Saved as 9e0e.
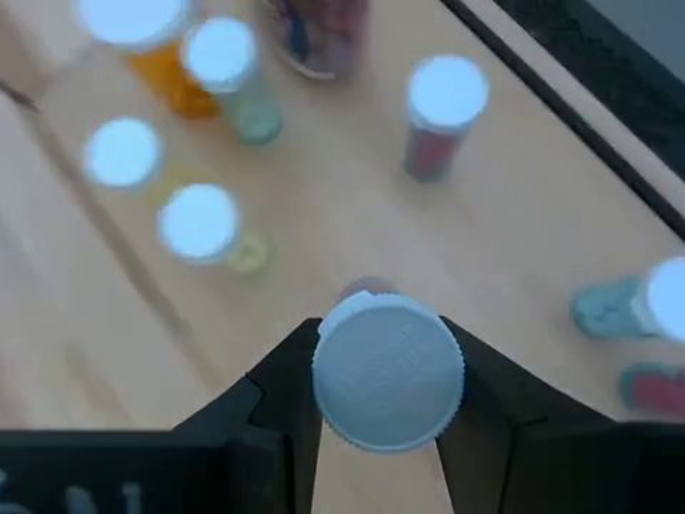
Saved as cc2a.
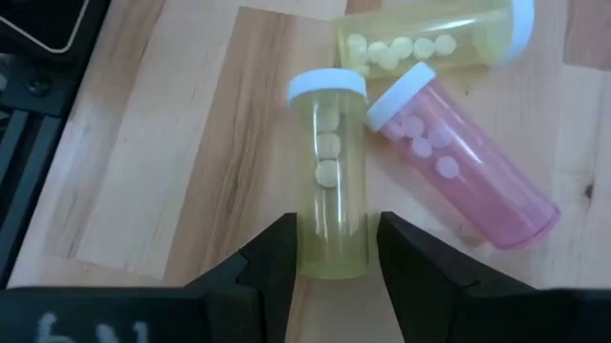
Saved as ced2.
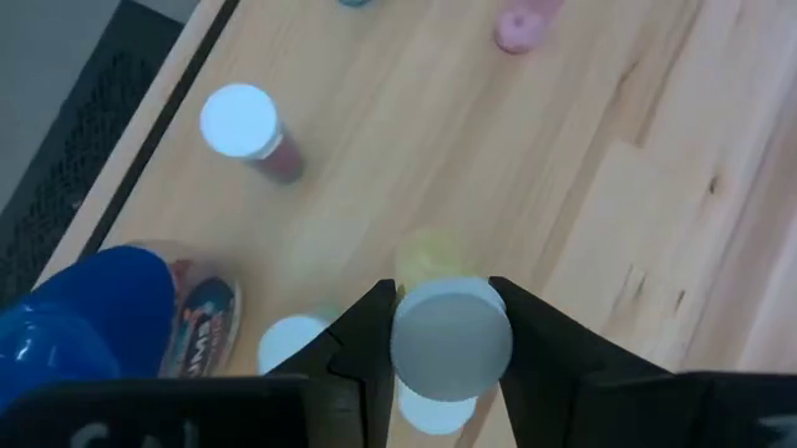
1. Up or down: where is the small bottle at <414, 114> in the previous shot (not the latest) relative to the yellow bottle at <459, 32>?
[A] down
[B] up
[A]
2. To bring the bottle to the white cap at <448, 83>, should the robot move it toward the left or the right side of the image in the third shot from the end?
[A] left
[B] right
[B]
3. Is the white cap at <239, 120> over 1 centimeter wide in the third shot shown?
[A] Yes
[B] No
[A]
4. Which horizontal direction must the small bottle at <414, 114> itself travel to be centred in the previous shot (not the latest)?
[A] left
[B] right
[A]
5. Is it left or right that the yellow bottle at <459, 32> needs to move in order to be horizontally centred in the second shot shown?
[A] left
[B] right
[A]
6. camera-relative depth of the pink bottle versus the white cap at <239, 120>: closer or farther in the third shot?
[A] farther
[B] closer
[A]
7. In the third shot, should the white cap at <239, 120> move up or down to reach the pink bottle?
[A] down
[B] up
[B]
